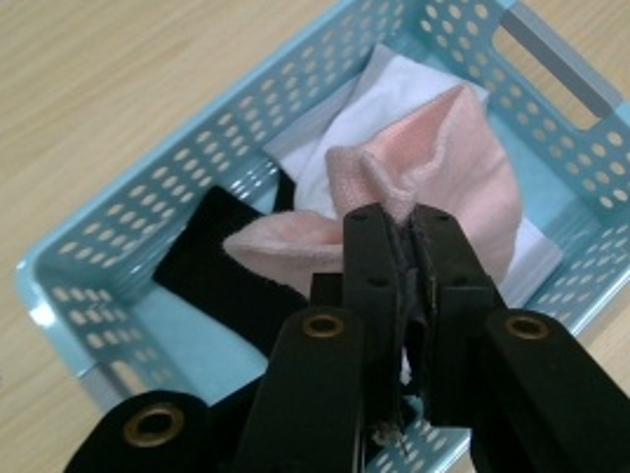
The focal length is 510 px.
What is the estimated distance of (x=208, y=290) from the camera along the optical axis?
0.325m

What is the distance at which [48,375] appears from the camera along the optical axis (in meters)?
0.329

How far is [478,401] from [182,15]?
0.366 m

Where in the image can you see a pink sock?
[440, 170]

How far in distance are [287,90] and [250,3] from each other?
0.112 m

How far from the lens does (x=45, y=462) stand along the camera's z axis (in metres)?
0.321

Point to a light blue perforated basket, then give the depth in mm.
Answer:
(607, 161), 284 mm

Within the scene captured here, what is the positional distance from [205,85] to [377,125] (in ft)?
0.418

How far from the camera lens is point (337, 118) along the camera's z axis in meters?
0.332

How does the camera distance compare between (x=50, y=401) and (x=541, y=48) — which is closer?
(x=541, y=48)

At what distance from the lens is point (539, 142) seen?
1.058 ft

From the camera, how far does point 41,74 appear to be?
365mm

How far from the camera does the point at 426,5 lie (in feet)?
1.058

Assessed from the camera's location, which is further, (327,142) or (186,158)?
(327,142)

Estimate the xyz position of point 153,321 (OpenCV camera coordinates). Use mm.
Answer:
(-100, 53, 329)

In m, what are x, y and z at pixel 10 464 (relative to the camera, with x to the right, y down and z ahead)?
(-0.182, 0.137, 0.322)

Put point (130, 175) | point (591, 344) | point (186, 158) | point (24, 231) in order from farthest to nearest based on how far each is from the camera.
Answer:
1. point (24, 231)
2. point (591, 344)
3. point (186, 158)
4. point (130, 175)

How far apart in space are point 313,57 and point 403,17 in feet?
0.273

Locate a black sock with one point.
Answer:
[217,262]

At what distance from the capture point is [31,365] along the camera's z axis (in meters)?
0.331
